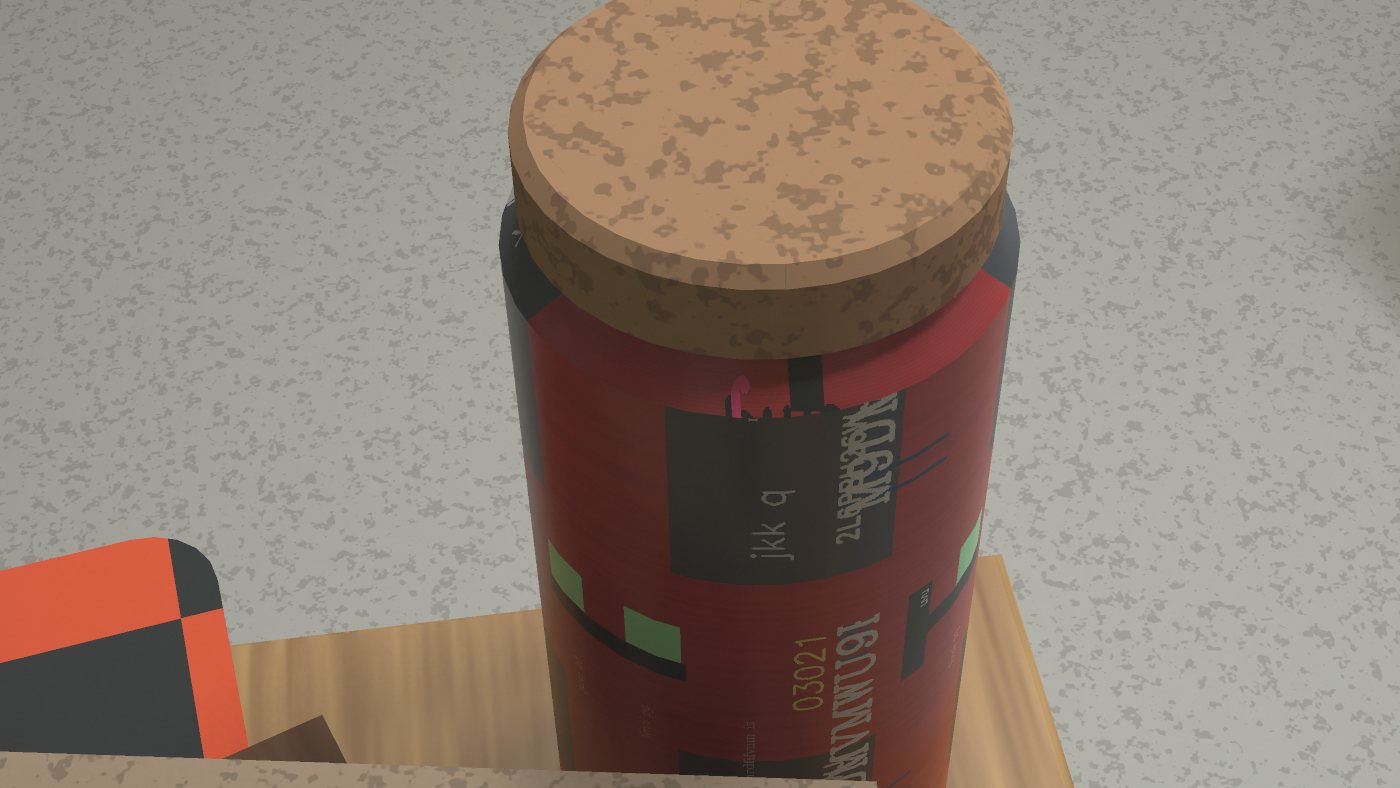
(1) Estimate the camera's range to the surface at (x=289, y=305). In metres, please. Leave out the unit.
Solution: 1.51
(2) From this vantage point, how far off is the surface at (x=297, y=124), in metres? Leave out the unit.
Solution: 1.66
(3) how far away is the jar at pixel (x=758, y=379) from the camera in this shot
In metres, please. Leave out the unit.
Solution: 0.23
(4) I'm wondering how far the jar at pixel (x=758, y=379) is from the surface at (x=1106, y=93). In metres, please. Leave out the unit.
Solution: 1.50
(5) Which is closer: the surface at (x=849, y=745), the surface at (x=1177, y=309)?
Solution: surface at (x=849, y=745)
(6) Is the surface at (x=1106, y=93) out past 1 m from the camera? Write 1 for yes and 0 for no.
Solution: 1
(7) Camera-wise, the surface at (x=738, y=447) or the surface at (x=428, y=118), which is closer?
Solution: surface at (x=738, y=447)
